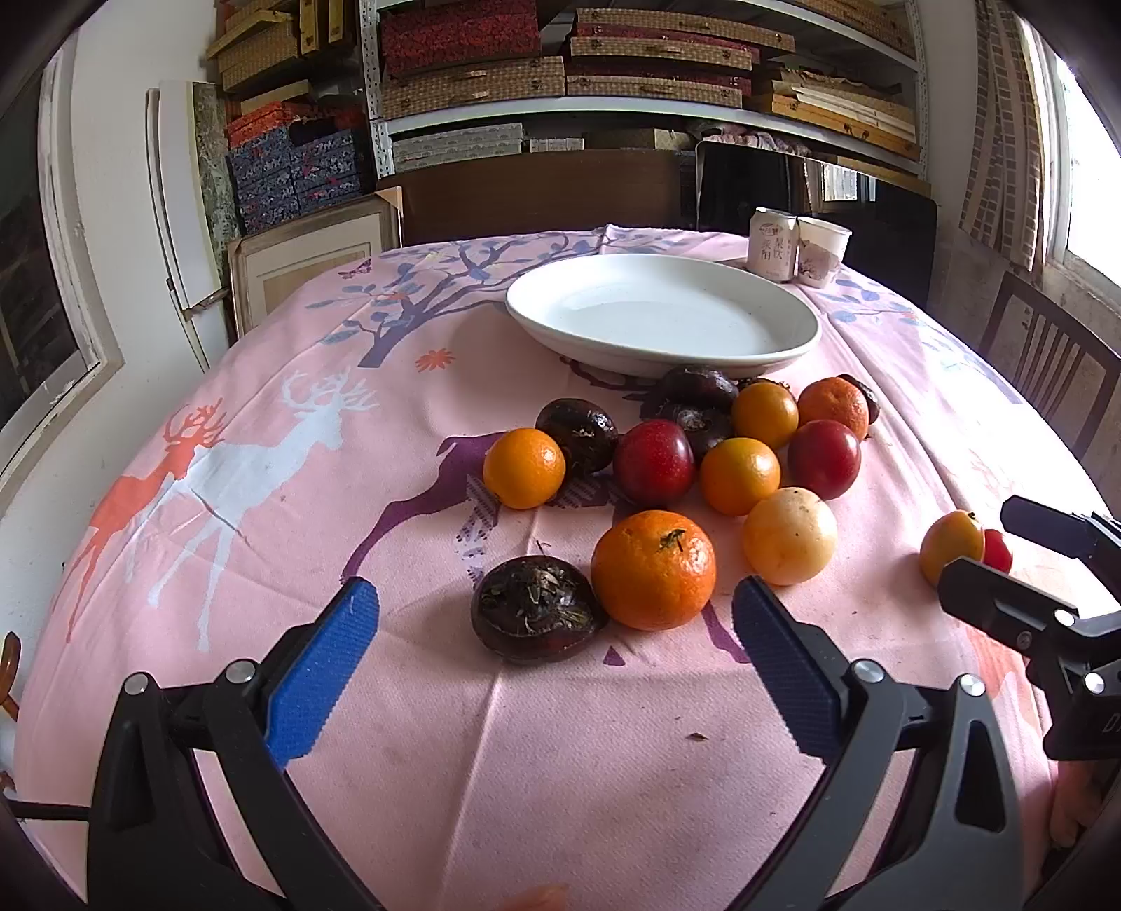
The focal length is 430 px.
If the photo were a map with north at the top, would the small red fruit @ (651, 463) be north of the dark fruit @ (534, 608)?
yes
Ranked by vertical place in the image, with rank 1 nearest the top edge, which of the dark fruit @ (534, 608) or the small red fruit @ (651, 463) has the higher-numbered rank?
the dark fruit
